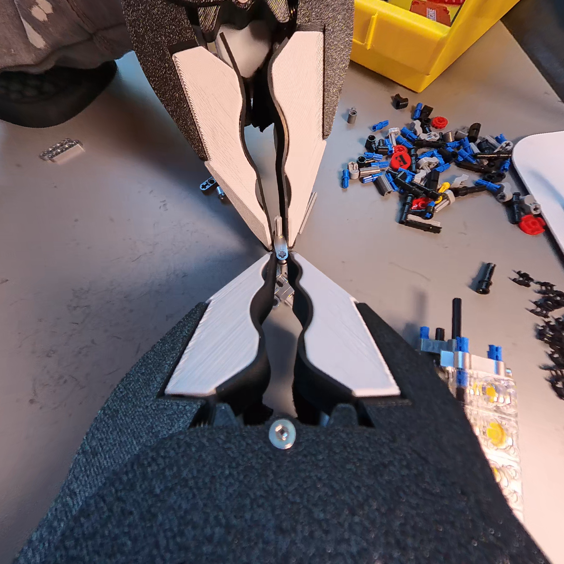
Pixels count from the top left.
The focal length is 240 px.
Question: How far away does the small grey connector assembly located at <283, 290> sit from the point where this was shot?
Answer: 16.3 cm

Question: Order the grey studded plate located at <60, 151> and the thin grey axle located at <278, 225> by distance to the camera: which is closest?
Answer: the thin grey axle

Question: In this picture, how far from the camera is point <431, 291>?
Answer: 16.4 cm

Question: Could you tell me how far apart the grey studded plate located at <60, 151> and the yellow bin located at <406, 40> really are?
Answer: 31.9 cm

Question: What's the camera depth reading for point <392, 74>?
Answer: 22.8 cm

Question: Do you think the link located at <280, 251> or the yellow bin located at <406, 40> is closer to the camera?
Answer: the link

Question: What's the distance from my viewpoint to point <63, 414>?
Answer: 15.0 cm

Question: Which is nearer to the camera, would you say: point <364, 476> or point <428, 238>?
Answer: point <364, 476>

